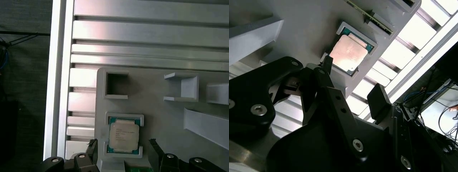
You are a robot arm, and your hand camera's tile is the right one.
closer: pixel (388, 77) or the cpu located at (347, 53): the cpu located at (347, 53)
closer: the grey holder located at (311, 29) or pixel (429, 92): the grey holder located at (311, 29)
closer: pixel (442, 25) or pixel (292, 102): pixel (442, 25)
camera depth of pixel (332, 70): 226 millimetres
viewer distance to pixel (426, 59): 223 millimetres
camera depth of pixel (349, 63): 203 millimetres
